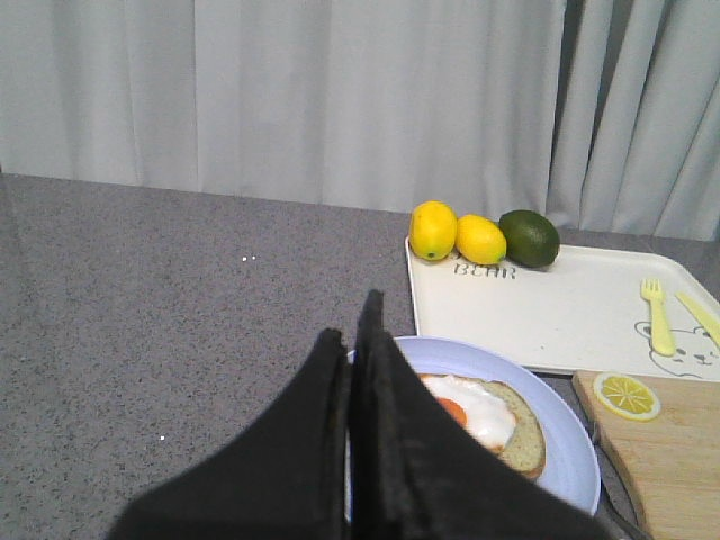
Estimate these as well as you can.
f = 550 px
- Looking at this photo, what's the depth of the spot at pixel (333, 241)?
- 747mm
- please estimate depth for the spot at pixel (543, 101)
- 751mm
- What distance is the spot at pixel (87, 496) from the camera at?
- 387mm
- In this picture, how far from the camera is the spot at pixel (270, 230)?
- 758mm
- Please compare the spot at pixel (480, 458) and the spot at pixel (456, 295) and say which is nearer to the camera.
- the spot at pixel (480, 458)
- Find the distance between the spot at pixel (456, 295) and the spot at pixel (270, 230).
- 270mm
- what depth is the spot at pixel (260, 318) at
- 584mm
